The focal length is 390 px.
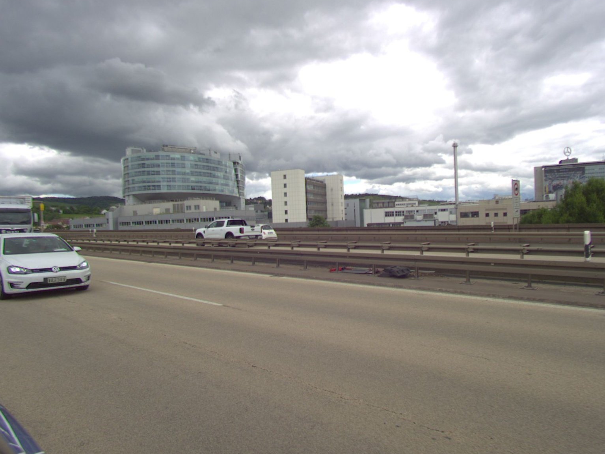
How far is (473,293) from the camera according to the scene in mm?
8182

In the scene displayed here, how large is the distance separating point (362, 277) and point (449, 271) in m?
2.29

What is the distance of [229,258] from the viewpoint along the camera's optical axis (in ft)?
54.8

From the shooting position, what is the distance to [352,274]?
36.6ft

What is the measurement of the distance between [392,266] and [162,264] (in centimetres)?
1051

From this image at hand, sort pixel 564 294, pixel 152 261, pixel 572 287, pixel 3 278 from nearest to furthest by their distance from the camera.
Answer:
pixel 564 294 → pixel 572 287 → pixel 3 278 → pixel 152 261

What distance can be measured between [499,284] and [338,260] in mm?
4366

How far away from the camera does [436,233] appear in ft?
79.6

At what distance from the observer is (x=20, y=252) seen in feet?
34.2

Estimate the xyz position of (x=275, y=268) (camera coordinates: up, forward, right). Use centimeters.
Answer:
(-137, 1337, -89)

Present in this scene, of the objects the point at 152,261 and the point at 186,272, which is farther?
the point at 152,261

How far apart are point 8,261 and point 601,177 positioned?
113 feet

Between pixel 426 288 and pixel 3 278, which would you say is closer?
pixel 426 288

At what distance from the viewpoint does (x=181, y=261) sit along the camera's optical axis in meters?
17.3

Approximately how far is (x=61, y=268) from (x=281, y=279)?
5.80m

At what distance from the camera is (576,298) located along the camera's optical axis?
7.01m

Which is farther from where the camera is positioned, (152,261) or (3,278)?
(152,261)

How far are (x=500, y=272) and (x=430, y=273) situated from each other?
169 centimetres

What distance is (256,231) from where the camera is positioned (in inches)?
910

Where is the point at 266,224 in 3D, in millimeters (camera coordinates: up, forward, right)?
(140, 24933, -2280)

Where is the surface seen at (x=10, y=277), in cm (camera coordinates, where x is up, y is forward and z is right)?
(-119, 976, -706)

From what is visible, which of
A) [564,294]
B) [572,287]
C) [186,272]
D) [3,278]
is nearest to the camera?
[564,294]

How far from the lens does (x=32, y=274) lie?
10002mm
